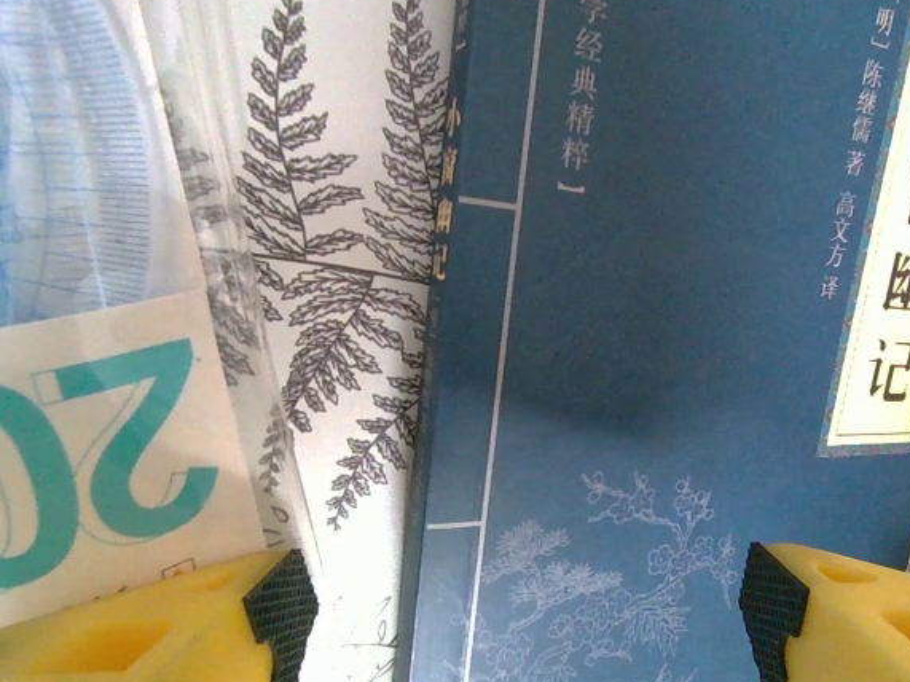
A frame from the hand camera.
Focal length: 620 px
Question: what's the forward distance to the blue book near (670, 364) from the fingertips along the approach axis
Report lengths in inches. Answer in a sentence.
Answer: It's 1.0 inches.

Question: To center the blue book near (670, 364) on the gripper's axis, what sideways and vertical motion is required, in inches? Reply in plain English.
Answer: 1.0 inches right and 0.9 inches up to line up with the blue book near (670, 364).

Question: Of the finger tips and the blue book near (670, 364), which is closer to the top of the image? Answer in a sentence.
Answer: The blue book near (670, 364) is nearer the top of the image than the finger tips.

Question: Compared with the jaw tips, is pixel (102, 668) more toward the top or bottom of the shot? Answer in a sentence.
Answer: Pixel (102, 668) is nearer the bottom of the shot than the jaw tips.

